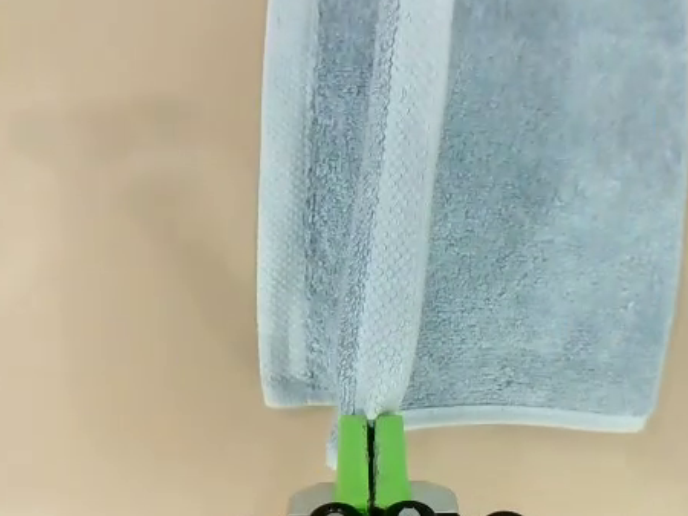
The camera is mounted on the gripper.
What's the depth to the spot at (460, 296)?
(a) 0.124 m
(b) 0.361 m
(c) 0.073 m
(d) 0.212 m
d
Please compute the straight-line distance between the spot at (292, 337) and the spot at (263, 437).
(a) 0.085 m
(b) 0.046 m
(c) 0.025 m
(d) 0.158 m
b
How far is the spot at (607, 152) from where the picture was taken?
(a) 0.203 m
(b) 0.132 m
a
